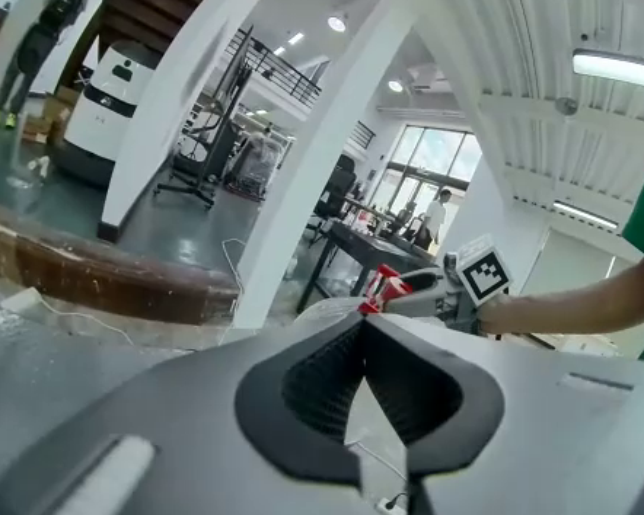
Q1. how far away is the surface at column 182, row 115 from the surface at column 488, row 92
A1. 3.72 meters

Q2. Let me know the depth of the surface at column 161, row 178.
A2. 2.22 meters

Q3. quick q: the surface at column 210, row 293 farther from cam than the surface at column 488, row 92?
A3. No

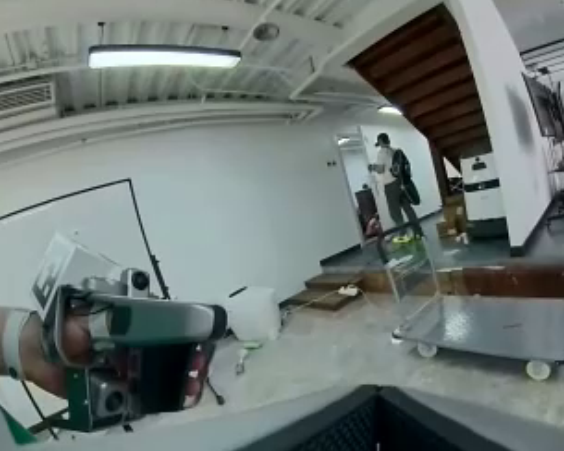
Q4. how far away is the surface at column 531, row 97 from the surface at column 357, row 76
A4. 2.07 meters

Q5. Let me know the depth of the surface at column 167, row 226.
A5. 3.23 meters

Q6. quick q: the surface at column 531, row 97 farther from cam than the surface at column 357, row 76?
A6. No

